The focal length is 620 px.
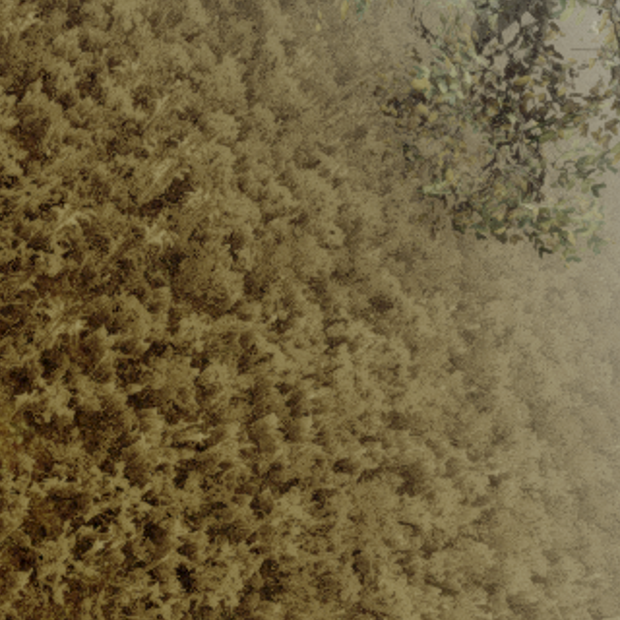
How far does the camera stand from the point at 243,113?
8024 mm

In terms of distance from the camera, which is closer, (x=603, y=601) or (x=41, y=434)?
(x=41, y=434)

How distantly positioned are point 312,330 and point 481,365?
11.2 feet

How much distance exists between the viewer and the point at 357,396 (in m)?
7.03

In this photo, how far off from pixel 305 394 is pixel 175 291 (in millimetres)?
1858

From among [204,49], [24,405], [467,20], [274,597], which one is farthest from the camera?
[467,20]

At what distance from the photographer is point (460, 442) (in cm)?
897

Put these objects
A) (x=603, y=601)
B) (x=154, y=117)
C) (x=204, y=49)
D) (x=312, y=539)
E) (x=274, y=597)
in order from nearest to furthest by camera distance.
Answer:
(x=274, y=597)
(x=312, y=539)
(x=154, y=117)
(x=204, y=49)
(x=603, y=601)

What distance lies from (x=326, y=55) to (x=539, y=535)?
8.12 metres

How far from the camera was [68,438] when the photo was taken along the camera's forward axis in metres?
4.96

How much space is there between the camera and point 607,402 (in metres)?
13.1

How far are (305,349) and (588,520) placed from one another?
243 inches

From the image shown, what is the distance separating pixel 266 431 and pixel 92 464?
7.06 ft

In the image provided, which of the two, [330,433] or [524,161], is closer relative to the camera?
[330,433]

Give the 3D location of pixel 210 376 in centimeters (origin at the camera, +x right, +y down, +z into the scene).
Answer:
(-102, 67, 611)

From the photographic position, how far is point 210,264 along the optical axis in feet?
20.5

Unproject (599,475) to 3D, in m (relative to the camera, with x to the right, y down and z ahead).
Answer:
(4.74, 2.78, 11.25)

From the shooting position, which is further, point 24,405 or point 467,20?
point 467,20

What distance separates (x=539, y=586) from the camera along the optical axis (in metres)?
8.90

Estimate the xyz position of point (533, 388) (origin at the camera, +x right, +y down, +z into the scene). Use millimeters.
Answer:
(3661, 1317, 11120)

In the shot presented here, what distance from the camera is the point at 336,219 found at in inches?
360

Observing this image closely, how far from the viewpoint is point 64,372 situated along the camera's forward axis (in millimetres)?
4833

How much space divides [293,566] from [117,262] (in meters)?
3.29
